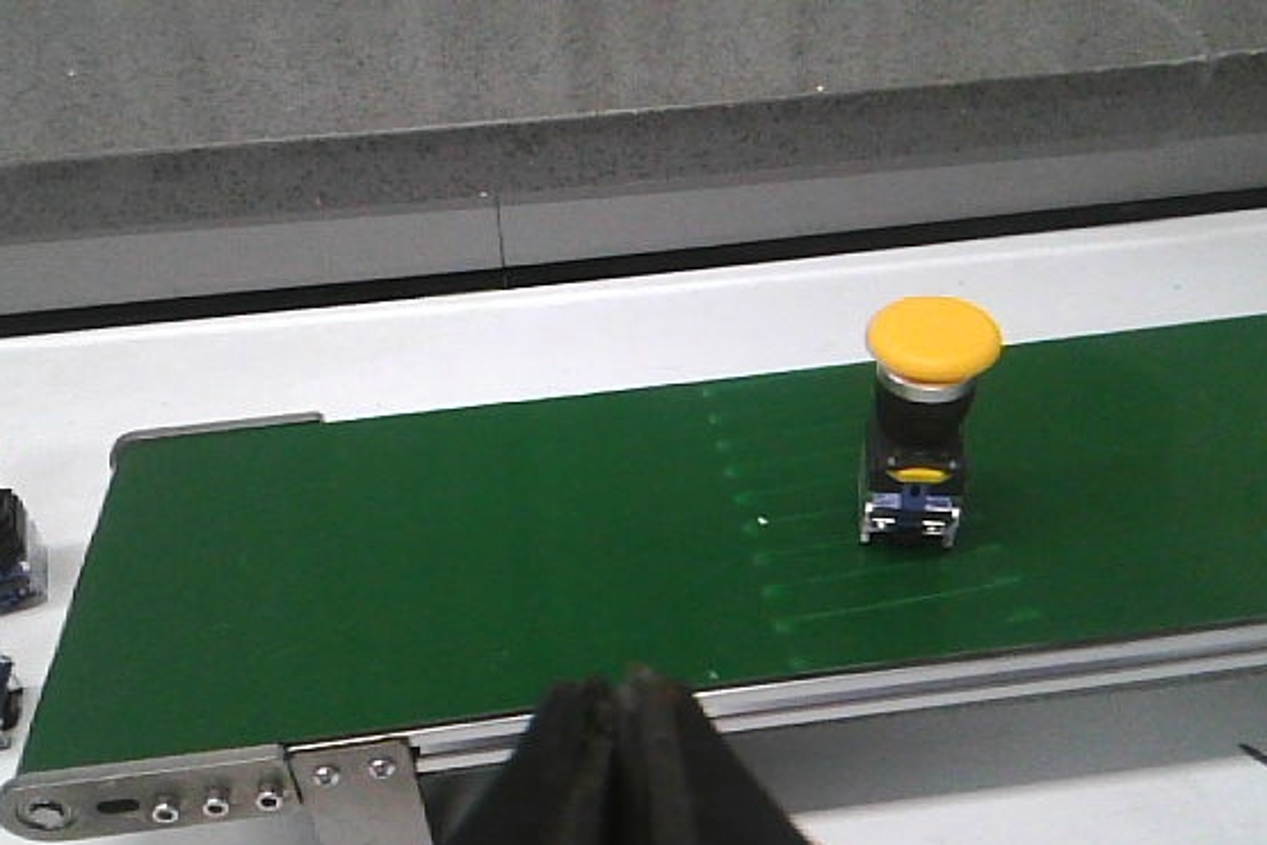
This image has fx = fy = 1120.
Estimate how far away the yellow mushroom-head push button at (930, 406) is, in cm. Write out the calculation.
True span ≈ 7.6 cm
Edge pixels: (926, 541), (935, 297)
Span in pixels = sqrt((935 - 926)^2 + (541 - 297)^2) = 244 px
Depth = focal length * true span / span in pixels = 1120 * 7.6 / 244 = 34.9 cm
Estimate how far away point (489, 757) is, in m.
0.330
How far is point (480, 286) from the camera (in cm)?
63.6
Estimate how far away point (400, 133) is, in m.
0.552
